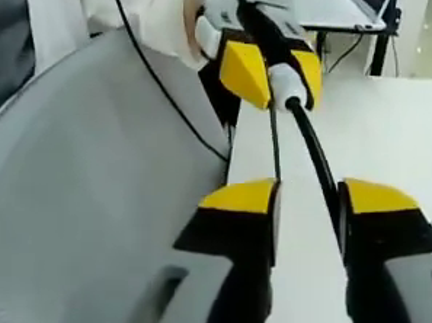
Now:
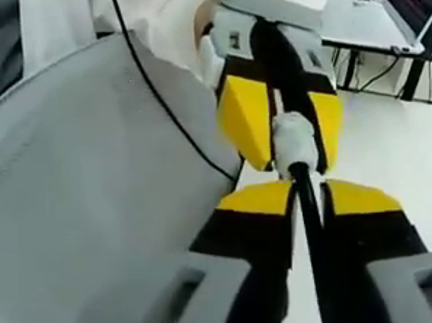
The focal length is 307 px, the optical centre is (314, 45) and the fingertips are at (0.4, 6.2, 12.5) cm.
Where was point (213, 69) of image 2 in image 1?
[212, 40]
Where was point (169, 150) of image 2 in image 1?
[167, 137]
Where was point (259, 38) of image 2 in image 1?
[244, 15]
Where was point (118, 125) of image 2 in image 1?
[122, 114]
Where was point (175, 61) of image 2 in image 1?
[164, 50]
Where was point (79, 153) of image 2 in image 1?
[90, 143]
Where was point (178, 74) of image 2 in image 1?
[167, 62]
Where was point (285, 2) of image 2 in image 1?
out of view
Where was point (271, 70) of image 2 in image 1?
[258, 37]
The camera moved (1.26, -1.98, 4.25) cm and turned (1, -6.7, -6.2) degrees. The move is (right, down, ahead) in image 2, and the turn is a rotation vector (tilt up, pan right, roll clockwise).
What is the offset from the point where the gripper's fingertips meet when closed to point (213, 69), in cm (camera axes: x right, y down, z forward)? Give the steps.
Match in image 1: (212, 40)
Lens distortion: small
Corrected for the turn = (212, 40) rotated by (-1, 6.7, 6.2) degrees = (251, 37)
Disparity in x = 251 - 213 = 38 px
Pixels from centre = 251 - 314 = -63 px
Depth = (focal length · move right - pixels from centre · move ahead) / disparity = (307 · 1.26 - (-63) · 4.25) / 38 = (386.82 - (-267.75)) / 38 = 654.57 / 38 = 17.2 cm
Right of the camera ≈ -5.9 cm
Down from the camera ≈ 1.4 cm
Offset = (right, down, depth) - fingertips = (-5.9, 1.4, 17.2) - (0.4, 6.2, 12.5) = (-6.3, -4.8, 4.7) cm
Between the fingers? no
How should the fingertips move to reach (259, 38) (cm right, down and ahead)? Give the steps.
Match in image 1: (244, 15)
Lens distortion: small
Corrected for the turn = (244, 15) rotated by (-1, 6.7, 6.2) degrees = (284, 16)
Disparity in x = 284 - 259 = 25 px
Pixels from centre = 284 - 314 = -30 px
Depth = (focal length · move right - pixels from centre · move ahead) / disparity = (307 · 1.26 - (-30) · 4.25) / 25 = (386.82 - (-127.5)) / 25 = 514.32 / 25 = 20.6 cm
Right of the camera = (x - centre x) · depth / focal length = (259 - 314) · 20.6 / 307 = -3.7 cm
Down from the camera = (y - centre y) · depth / focal length = (38 - 45) · 20.6 / 307 = -0.5 cm
Offset = (right, down, depth) - fingertips = (-3.7, -0.5, 20.6) - (0.4, 6.2, 12.5) = (-4.1, -6.7, 8.1) cm
Between the fingers? no
